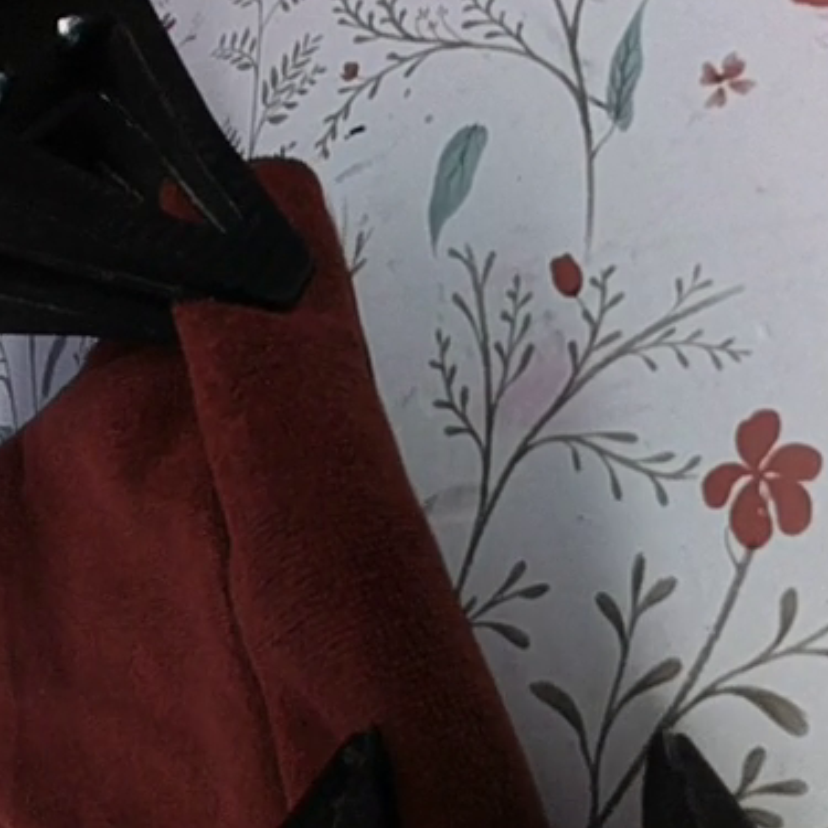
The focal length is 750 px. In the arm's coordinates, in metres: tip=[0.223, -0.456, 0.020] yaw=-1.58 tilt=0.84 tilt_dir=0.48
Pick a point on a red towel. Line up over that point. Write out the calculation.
Red towel: at (179, 588)
Going straight down, the gripper lands at: (517, 765)
Error right in the image ≈ -0.074 m
Error up in the image ≈ 0.023 m
Image right, in the arm's axes = (cos(yaw), sin(yaw)) = (cos(-1.58), sin(-1.58)) = (-0.009, -1.000)
Image up, in the arm's axes = (-sin(yaw), cos(yaw)) = (1.000, -0.009)
Move = error right · image right + error up · image up = -0.074 · (-0.009, -1.000) + 0.023 · (1.000, -0.009) = (0.024, 0.074) m
Goal = tip + move = (0.223, -0.456) + (0.024, 0.074) = (0.247, -0.382) m
Distance to move = √(0.024² + 0.074²) = 0.078 m
Already lined up (within 0.02 m)? 0.078 ≥ 0.02, so no
